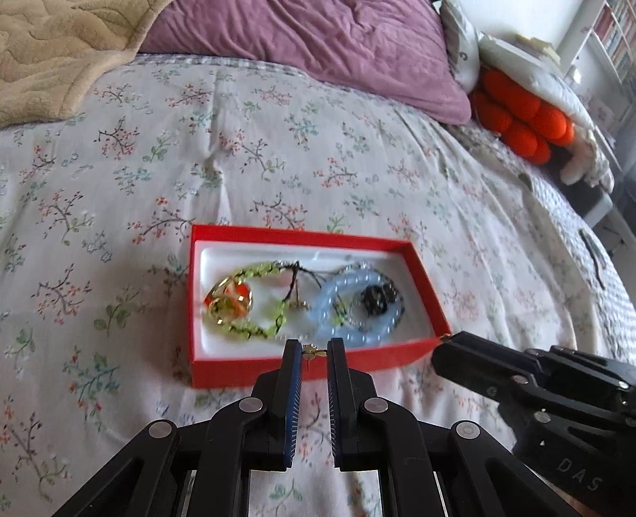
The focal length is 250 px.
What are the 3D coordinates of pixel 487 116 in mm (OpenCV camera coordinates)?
(516, -462, 696)

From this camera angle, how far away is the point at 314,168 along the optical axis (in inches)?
13.27

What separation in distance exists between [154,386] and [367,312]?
15.7cm

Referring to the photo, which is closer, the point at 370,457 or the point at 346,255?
the point at 370,457

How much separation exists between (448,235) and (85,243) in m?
0.408

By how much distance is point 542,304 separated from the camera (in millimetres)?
351

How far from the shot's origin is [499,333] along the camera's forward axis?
0.955 ft

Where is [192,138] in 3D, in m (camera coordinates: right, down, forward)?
(-0.142, -0.145, 0.285)

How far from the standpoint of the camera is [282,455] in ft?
0.213

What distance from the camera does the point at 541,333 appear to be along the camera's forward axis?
12.22 inches

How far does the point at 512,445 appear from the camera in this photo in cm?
20.4

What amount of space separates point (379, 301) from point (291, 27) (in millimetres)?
562

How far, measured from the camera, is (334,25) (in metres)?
0.456

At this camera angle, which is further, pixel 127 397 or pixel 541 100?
pixel 541 100

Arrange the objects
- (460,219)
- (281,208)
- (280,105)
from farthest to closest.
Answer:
(460,219) → (280,105) → (281,208)

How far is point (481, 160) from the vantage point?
55.8 centimetres

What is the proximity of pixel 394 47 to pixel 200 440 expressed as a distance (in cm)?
74.7
